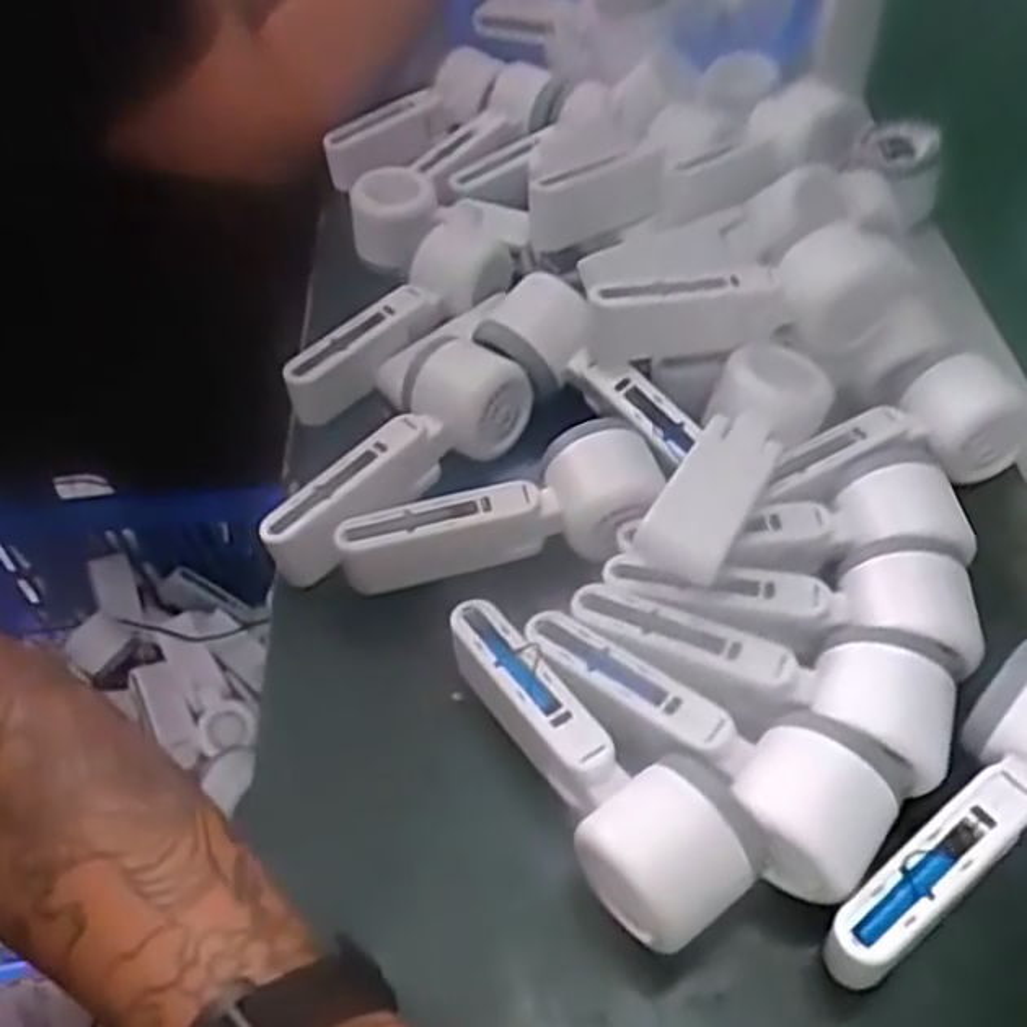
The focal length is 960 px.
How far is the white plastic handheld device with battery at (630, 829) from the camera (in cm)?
40.4
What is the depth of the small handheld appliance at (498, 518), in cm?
47.4
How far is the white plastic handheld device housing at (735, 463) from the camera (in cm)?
45.7
